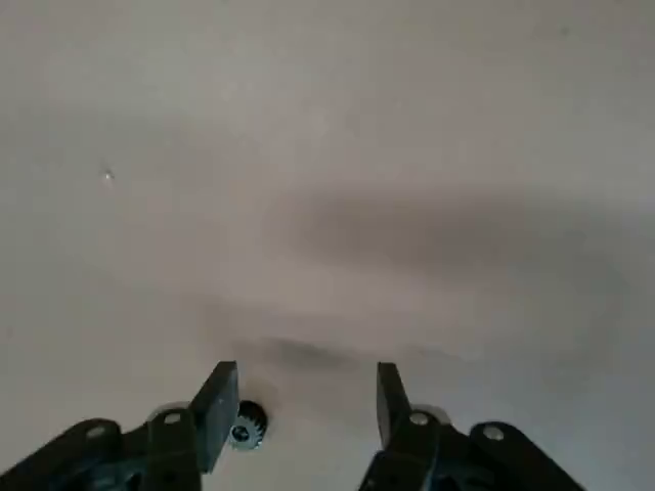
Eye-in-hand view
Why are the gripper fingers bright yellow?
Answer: They aren't yellow; they're black.
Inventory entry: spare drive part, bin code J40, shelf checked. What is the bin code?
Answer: The bin code is J40.
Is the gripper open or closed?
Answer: The gripper is open.
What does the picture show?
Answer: Two black gripper fingers reach over a plain pale surface, with a small dark toothed gear beside the left finger.
Say the depth of the little toothed wheel at (247, 428).
Answer: 193 millimetres
